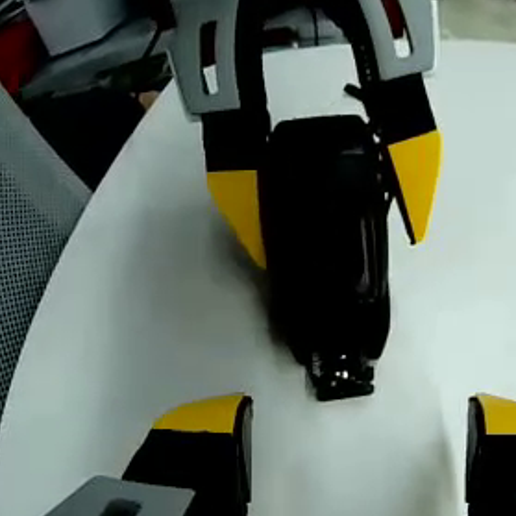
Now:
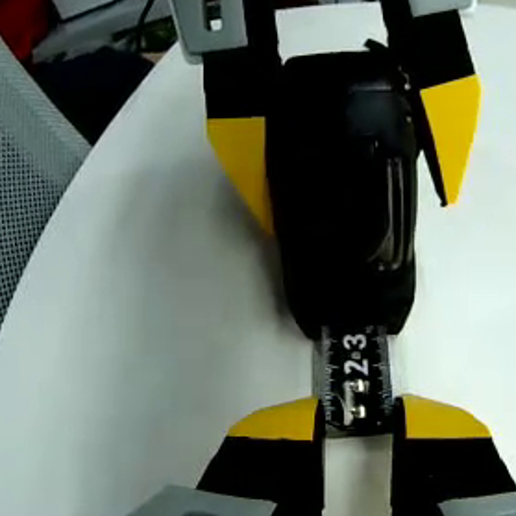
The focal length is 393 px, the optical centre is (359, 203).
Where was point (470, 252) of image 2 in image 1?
[443, 279]
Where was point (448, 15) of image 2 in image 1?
[412, 77]
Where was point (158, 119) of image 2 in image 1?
[154, 164]
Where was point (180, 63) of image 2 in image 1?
[175, 111]
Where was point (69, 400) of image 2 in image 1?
[87, 424]
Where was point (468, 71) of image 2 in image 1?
[431, 126]
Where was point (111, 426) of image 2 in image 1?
[129, 445]
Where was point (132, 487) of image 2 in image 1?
hidden
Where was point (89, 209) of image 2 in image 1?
[95, 250]
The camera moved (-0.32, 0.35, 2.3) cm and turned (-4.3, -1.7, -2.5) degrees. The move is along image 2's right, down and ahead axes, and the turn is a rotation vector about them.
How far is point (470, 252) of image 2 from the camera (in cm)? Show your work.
Match in image 1: (443, 279)
Lens distortion: small
With the camera's turn undone = (443, 279) rotated by (4.3, 1.7, 2.5) degrees = (451, 253)
Parallax in x = 451 − 470 = -19 px
Pixels from centre = 451 − 359 = 92 px
Depth = (focal length × move right − pixels from centre × move ahead) ÷ parallax = (393 × (-0.32) − 92 × 2.3) ÷ (-19) = (-125.76 − 211.6) ÷ (-19) = -337.36 ÷ (-19) = 17.8 cm
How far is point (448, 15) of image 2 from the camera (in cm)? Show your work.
Match in image 1: (412, 77)
Lens distortion: too large to triangulate
Estimated depth ≈ 11.4 cm
